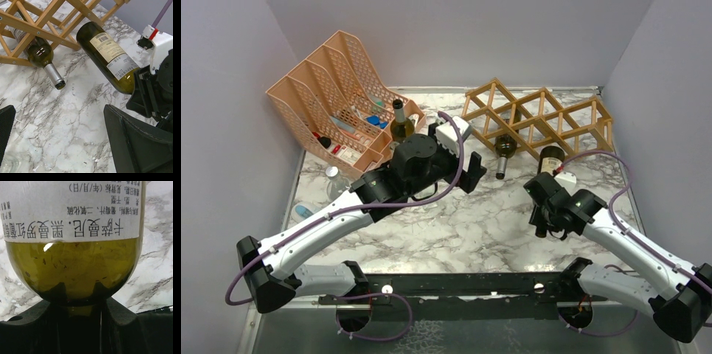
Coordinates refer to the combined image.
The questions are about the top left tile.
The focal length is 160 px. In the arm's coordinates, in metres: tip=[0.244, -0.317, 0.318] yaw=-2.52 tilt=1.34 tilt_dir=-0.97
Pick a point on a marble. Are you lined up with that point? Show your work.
Marble: pixel (60, 137)
Spot straight below the gripper: (49, 146)
Error right in the image ≈ 0.030 m
Error up in the image ≈ 0.024 m
Image right, in the arm's axes = (cos(yaw), sin(yaw)) = (cos(-2.52), sin(-2.52)) = (-0.813, -0.582)
Image up, in the arm's axes = (-sin(yaw), cos(yaw)) = (0.582, -0.813)
Move = error right × image right + error up × image up = 0.030 × (-0.813, -0.582) + 0.024 × (0.582, -0.813) = (-0.010, -0.037) m
Goal = tip + move = (0.244, -0.317) + (-0.010, -0.037) = (0.234, -0.354) m
Distance to move = √((-0.010)² + (-0.037)²) = 0.038 m
Lined up (within 0.02 m)? 0.038 ≥ 0.02, so no
